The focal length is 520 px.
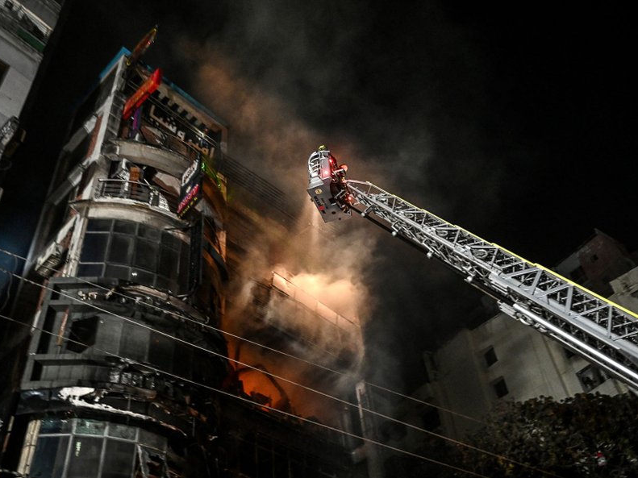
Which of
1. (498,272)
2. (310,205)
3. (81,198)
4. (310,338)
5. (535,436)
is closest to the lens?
(498,272)

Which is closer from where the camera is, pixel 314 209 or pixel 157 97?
pixel 157 97

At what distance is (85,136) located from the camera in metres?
29.7

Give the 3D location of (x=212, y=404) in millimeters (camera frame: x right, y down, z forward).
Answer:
(-3865, 5994, 18834)

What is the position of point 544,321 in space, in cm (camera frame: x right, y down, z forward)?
(508, 185, 1184)

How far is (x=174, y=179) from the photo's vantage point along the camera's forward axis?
2641cm

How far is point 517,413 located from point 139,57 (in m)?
28.6

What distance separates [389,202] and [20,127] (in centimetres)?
1898

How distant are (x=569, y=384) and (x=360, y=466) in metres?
14.5

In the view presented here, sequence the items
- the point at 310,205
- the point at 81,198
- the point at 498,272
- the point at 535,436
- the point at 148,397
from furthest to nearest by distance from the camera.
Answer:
the point at 310,205 → the point at 81,198 → the point at 535,436 → the point at 148,397 → the point at 498,272

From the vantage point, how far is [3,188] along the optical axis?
26.6 meters

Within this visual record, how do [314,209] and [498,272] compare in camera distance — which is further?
[314,209]

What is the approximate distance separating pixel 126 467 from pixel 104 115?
1948cm

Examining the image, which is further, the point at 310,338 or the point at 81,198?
the point at 310,338

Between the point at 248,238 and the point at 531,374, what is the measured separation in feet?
68.4

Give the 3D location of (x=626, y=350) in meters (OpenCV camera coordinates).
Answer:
(6.06, 2.20, 10.41)

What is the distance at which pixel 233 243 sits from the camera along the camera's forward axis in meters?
33.0

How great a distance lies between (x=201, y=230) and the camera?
22824 mm

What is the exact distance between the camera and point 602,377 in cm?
3145

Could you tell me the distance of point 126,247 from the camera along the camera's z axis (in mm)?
21239

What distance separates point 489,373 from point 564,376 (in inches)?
220

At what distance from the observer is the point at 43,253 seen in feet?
83.6

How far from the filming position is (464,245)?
563 inches
